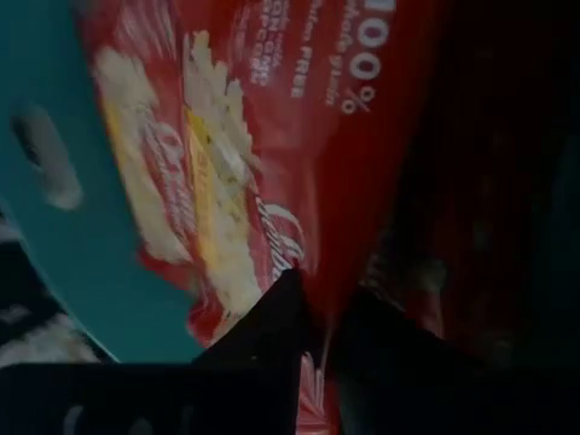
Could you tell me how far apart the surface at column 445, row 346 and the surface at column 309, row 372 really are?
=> about 1.3 in
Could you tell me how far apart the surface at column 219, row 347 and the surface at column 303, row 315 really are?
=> about 1.0 in
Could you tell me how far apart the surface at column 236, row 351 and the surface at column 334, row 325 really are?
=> about 1.2 in
